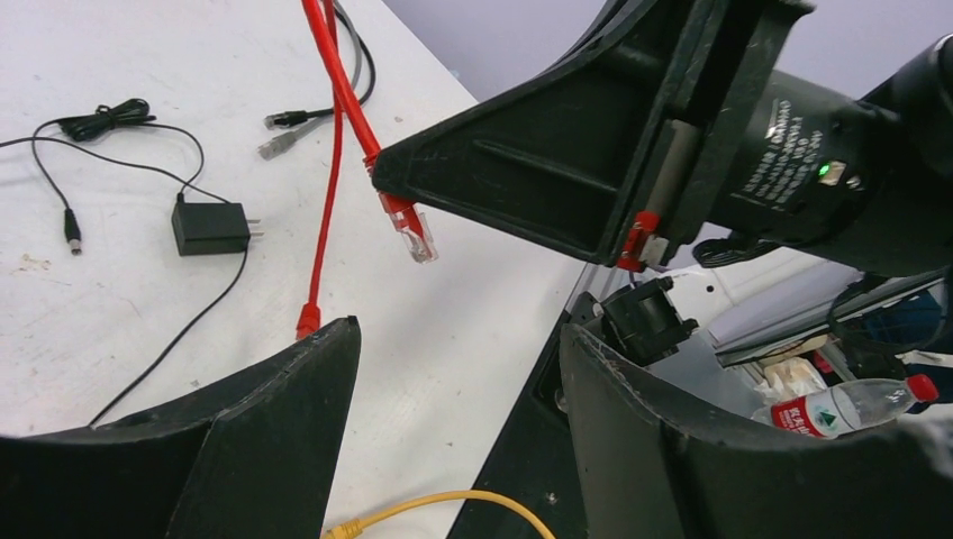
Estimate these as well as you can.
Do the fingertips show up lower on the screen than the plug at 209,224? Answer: Yes.
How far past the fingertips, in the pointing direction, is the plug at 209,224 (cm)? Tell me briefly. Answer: 18.2 centimetres in the pointing direction.
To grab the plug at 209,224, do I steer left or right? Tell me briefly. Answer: From what I can see, left.
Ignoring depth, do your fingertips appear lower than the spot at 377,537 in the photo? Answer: No.
